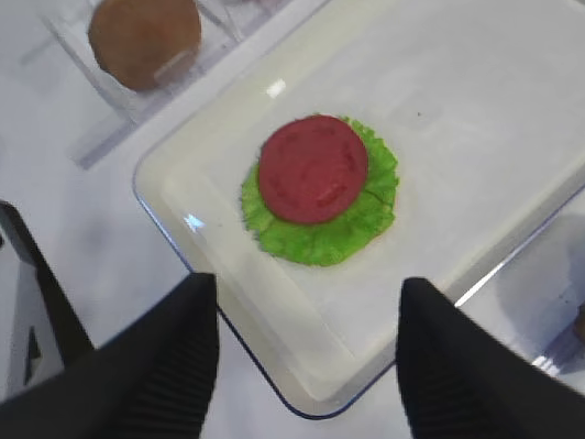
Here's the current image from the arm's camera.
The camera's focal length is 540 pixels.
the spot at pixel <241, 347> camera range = 38.5cm
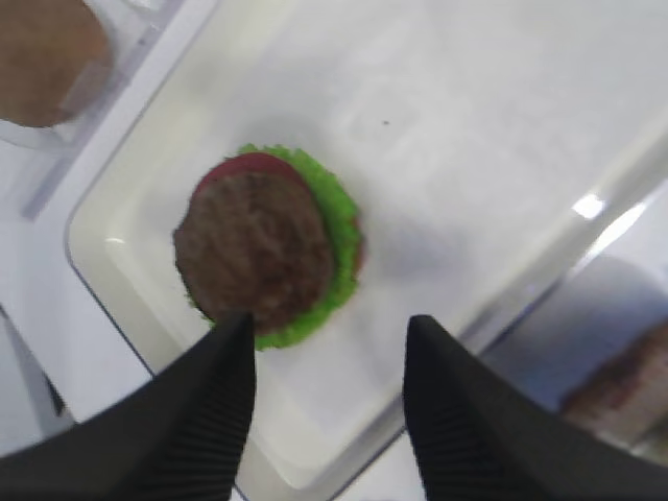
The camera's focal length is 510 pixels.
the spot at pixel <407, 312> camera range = 27.9cm
